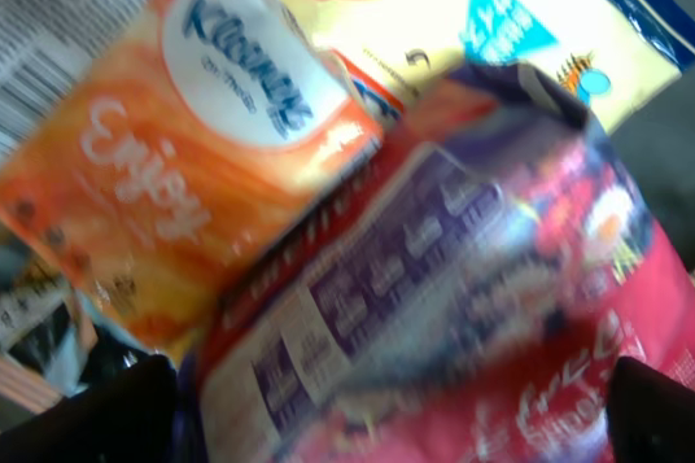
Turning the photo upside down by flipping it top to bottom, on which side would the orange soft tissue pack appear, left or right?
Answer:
left
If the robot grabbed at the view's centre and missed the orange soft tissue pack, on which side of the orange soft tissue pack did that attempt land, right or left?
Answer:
right
